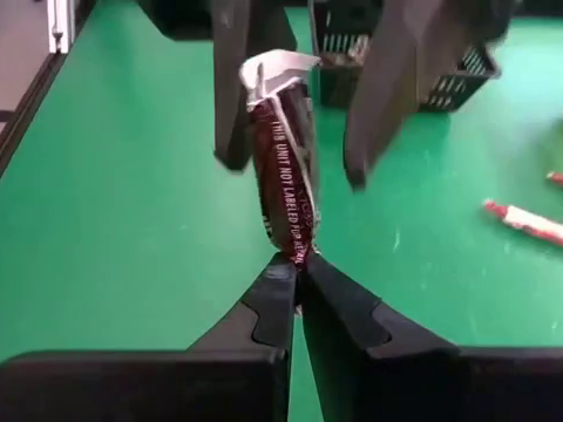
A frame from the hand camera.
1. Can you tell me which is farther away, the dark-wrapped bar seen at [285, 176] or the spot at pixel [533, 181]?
the spot at pixel [533, 181]
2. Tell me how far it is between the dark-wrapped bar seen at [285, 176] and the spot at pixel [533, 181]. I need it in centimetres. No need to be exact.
about 30 cm
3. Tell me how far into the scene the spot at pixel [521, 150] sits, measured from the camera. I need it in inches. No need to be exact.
about 14 in
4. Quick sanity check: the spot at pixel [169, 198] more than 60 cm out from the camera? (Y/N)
N
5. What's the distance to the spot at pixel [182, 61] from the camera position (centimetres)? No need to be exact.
about 39 cm
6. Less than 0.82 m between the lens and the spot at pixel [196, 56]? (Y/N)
Y
